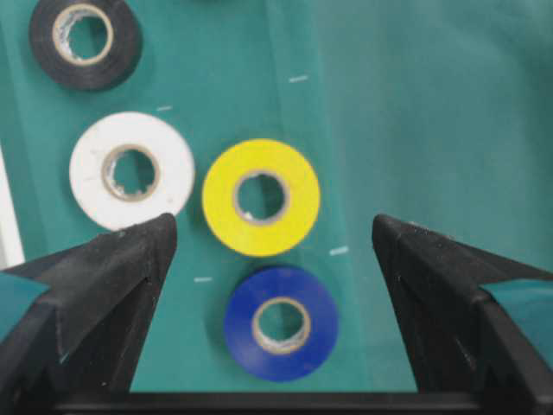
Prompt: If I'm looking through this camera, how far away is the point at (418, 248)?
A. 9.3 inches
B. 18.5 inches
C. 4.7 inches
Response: C.

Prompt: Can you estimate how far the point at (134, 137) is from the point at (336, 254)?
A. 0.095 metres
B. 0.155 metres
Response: B.

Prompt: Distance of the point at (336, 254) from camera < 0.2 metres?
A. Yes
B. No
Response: B.

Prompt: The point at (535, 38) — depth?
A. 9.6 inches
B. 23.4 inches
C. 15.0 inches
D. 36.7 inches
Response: C.

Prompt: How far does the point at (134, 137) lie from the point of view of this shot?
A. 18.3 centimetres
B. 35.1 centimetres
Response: B.

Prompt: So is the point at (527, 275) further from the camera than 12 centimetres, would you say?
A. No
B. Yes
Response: A.

